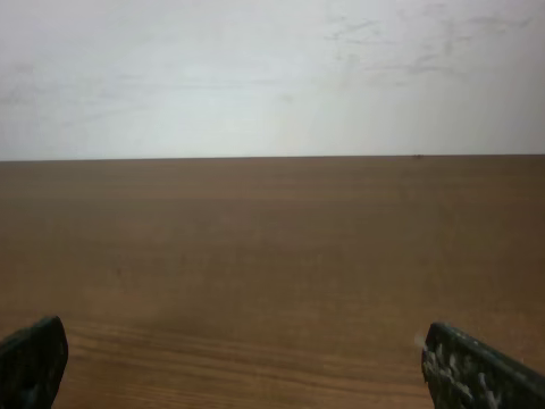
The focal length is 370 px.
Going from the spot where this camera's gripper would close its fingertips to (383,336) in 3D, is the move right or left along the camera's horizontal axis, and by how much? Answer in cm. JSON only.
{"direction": "right", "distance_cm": 9.5}

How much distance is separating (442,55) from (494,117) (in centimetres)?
12.6

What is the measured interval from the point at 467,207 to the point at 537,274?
12.5 cm

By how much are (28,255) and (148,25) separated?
1.234 feet

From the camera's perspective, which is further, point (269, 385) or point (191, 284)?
point (191, 284)

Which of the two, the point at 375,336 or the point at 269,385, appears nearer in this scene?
the point at 269,385

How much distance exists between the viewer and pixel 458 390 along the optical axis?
0.275 feet

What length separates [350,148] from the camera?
613 mm

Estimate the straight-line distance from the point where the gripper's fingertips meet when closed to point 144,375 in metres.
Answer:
0.228

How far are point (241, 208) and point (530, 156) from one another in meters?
0.445

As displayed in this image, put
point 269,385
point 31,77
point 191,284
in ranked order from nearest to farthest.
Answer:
point 269,385
point 191,284
point 31,77

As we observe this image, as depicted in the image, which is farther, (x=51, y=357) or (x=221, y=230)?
(x=221, y=230)

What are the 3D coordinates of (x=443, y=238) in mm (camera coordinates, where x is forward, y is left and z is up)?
(412, -185, -36)

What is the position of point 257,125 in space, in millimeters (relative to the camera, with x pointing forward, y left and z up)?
(612, 26, 131)

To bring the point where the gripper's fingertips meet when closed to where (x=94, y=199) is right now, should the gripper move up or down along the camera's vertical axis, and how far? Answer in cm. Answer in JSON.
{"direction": "up", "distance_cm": 4.2}

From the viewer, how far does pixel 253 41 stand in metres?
0.549

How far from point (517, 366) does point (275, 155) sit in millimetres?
576

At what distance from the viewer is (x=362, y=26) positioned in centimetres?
52.4

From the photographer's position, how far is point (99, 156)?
26.70 inches

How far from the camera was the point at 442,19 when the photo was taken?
0.509 m

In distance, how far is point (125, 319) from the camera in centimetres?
32.9

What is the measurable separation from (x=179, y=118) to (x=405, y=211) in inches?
15.43

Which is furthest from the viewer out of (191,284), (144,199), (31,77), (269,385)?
(31,77)

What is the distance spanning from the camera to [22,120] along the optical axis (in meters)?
0.661

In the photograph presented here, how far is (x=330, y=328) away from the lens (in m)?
0.311

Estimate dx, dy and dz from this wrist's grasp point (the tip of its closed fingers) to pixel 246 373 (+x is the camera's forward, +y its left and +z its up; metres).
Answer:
(0.184, 0.013, -0.093)

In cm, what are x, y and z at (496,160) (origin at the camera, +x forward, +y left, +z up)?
(56.9, -33.3, 6.5)
